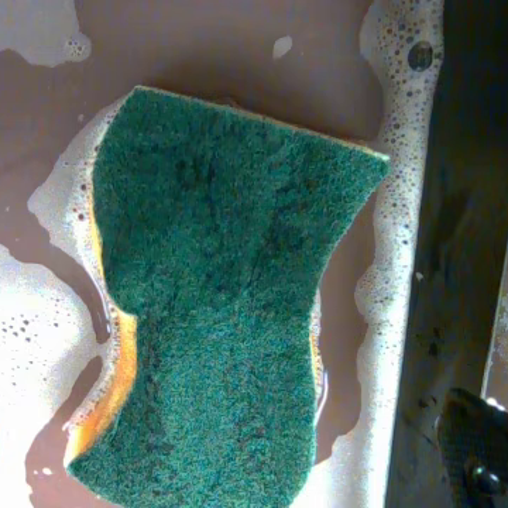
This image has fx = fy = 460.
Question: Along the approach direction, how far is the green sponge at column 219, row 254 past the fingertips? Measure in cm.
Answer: 2.9 cm.

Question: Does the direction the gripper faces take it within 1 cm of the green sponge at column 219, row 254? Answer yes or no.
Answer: no

